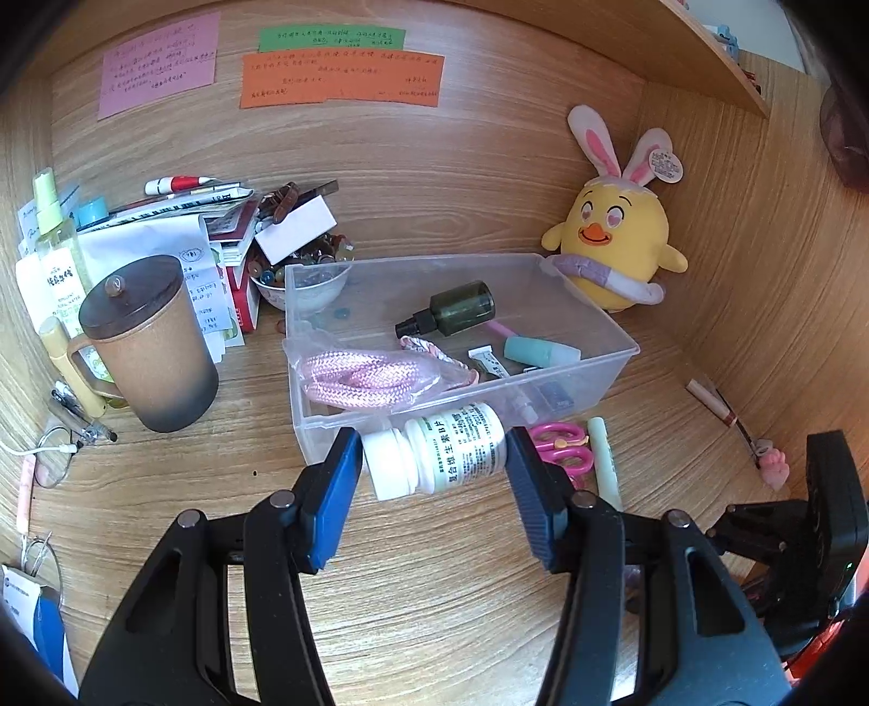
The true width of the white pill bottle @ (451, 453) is 27 millimeters.
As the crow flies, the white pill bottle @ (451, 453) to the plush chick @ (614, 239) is 353 millimeters.
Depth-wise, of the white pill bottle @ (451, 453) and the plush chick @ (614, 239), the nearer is the white pill bottle.
